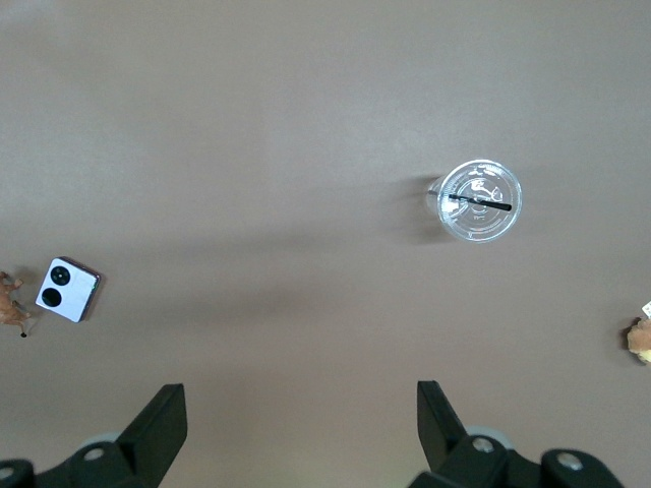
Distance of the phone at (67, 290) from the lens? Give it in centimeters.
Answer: 61.1 centimeters
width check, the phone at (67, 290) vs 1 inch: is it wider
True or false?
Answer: true
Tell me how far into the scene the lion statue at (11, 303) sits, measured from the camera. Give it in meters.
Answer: 0.614 meters
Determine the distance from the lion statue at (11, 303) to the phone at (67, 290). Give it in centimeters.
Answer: 9.3 centimeters
